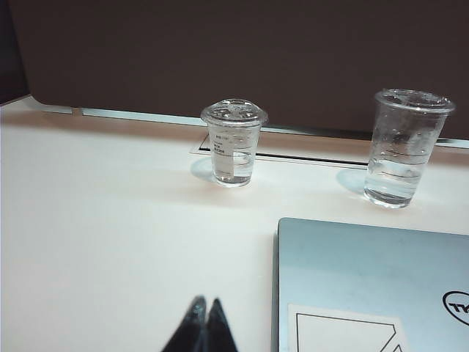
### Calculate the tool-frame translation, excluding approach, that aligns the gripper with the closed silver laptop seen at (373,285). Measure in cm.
12.9 centimetres right / 15.5 centimetres down

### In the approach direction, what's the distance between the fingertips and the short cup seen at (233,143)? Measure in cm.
around 36.1 centimetres

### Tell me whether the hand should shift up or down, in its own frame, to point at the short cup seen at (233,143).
down

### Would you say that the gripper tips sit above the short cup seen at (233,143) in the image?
no

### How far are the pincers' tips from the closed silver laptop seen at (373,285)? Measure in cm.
around 25.5 centimetres

